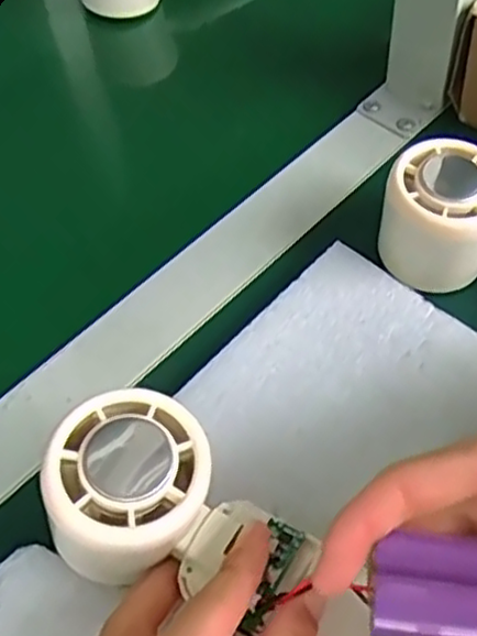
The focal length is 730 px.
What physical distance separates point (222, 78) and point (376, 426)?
0.645 metres

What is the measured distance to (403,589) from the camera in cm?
21.6

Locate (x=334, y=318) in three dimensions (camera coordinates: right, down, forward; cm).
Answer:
(4.5, 0.0, 34.2)

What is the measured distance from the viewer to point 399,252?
348 millimetres

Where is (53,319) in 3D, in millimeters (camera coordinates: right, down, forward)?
(-256, 1, 1037)

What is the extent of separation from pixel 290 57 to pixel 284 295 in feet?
1.870

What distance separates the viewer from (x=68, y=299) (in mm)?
1037

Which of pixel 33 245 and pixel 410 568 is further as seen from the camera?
pixel 33 245

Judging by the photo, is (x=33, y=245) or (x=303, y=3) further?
(x=33, y=245)

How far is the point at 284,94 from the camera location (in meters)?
0.867

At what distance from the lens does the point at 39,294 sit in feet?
3.368

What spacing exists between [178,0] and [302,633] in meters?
0.446

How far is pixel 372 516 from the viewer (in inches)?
8.72

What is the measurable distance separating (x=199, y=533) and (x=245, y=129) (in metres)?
0.716

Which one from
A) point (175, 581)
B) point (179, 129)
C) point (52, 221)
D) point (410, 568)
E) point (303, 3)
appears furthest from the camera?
point (52, 221)

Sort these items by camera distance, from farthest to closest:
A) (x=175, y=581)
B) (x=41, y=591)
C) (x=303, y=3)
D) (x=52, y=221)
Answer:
1. (x=52, y=221)
2. (x=303, y=3)
3. (x=41, y=591)
4. (x=175, y=581)

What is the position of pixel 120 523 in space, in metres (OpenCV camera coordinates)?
(-0.038, 0.066, 0.243)

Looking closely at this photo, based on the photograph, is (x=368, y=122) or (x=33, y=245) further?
(x=33, y=245)

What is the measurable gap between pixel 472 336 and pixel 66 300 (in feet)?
2.587

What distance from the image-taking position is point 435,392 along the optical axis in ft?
1.052

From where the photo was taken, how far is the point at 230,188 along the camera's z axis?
3.172ft

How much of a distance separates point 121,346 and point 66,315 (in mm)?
706

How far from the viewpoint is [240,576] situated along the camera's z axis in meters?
0.238
